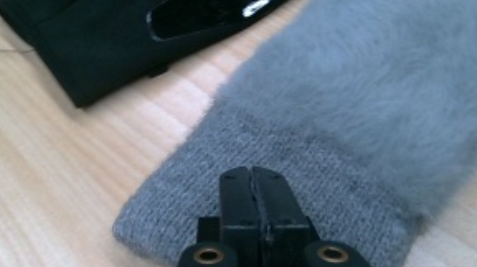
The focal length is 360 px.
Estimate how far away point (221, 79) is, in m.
0.166
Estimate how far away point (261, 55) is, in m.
0.167
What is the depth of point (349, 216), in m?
0.116
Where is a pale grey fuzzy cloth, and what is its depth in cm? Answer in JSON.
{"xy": [368, 104], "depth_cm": 14.4}
